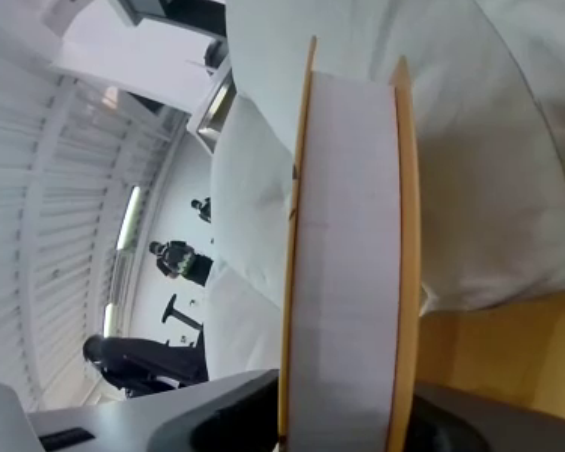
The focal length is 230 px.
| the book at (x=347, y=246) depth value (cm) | 7.2 |
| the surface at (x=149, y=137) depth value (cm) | 437.6 |
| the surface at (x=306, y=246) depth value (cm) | 7.4 |
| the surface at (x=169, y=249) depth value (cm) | 314.5 |
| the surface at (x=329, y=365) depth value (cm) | 6.4 |
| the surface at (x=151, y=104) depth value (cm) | 383.6 |
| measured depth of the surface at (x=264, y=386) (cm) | 8.1 |
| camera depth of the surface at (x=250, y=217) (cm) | 28.1 |
